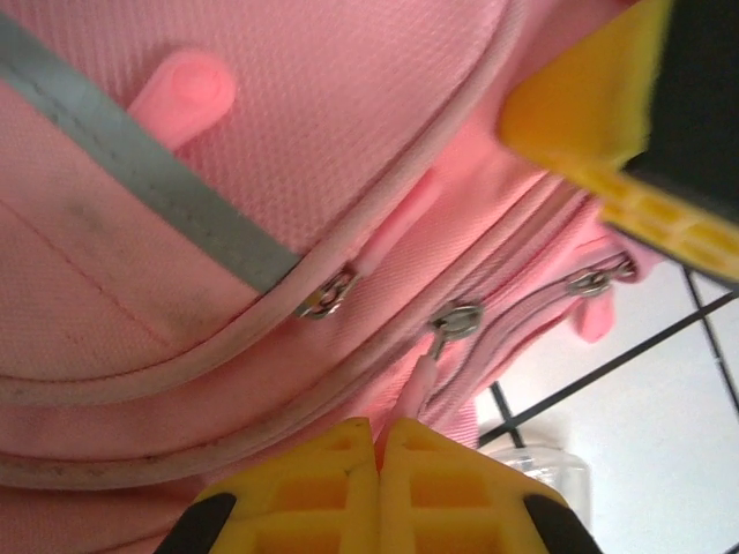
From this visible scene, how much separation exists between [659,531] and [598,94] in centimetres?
18.7

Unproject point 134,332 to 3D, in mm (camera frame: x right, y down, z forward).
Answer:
(-46, 11, 90)

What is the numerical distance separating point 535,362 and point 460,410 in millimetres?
42

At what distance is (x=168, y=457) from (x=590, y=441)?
0.516 feet

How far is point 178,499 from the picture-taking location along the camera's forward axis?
109mm

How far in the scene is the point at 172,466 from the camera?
0.334 feet

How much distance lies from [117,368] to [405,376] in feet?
0.219

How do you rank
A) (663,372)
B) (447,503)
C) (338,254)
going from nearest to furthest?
1. (447,503)
2. (338,254)
3. (663,372)

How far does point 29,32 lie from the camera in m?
0.077

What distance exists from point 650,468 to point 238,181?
0.198 m

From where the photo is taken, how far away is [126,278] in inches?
3.46

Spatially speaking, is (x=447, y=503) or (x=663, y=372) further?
(x=663, y=372)

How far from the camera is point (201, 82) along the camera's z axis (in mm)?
82

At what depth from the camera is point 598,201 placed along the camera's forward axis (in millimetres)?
117

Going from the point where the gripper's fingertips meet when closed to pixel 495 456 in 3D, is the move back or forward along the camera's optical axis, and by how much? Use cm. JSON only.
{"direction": "forward", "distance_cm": 7.8}

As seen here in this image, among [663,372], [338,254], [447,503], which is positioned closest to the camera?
[447,503]

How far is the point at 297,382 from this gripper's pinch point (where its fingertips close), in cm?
2.5

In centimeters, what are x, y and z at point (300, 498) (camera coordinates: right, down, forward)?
(-1.1, 3.5, 7.2)

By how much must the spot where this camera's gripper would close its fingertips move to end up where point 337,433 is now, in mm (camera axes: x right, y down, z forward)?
(-7, -6, -10)

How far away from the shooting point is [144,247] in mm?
86

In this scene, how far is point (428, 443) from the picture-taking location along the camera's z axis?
0.080 meters

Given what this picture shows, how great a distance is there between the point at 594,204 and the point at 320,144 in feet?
0.246

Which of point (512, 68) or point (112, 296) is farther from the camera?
point (512, 68)

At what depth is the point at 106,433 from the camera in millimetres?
97

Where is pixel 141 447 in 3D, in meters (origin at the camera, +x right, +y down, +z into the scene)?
(-0.050, 0.037, 0.101)

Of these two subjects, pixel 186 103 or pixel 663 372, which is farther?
pixel 663 372

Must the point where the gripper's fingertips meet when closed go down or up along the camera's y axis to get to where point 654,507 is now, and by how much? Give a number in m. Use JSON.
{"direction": "down", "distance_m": 0.060}
